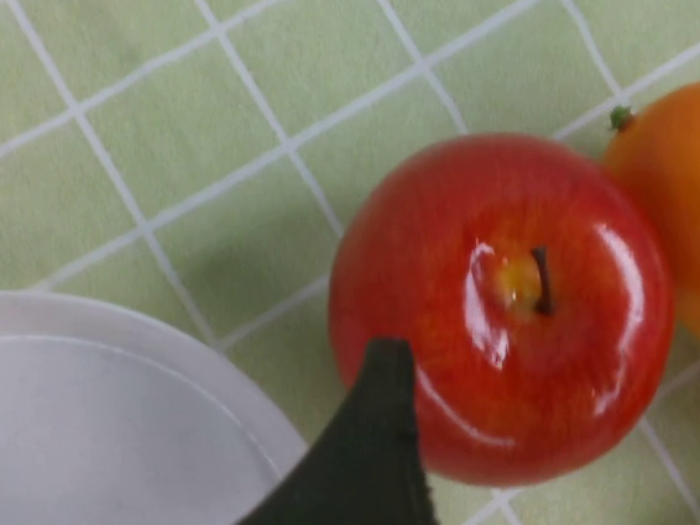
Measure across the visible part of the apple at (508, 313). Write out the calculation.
Physical size ≈ 7.6 cm
Endpoints: (380, 183), (627, 433)
Size in the image = √((627 - 380)² + (433 - 183)²) = 351 px
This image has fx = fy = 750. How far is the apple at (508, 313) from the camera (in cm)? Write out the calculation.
Depth = focal length · physical size / size in the image = 750 · 7.6 / 351 = 16.2 cm
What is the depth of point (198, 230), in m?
0.220
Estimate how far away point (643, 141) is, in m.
0.184
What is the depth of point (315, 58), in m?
0.228
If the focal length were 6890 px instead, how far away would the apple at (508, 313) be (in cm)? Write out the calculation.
Depth = focal length · physical size / size in the image = 6890 · 7.6 / 351 = 149.2 cm
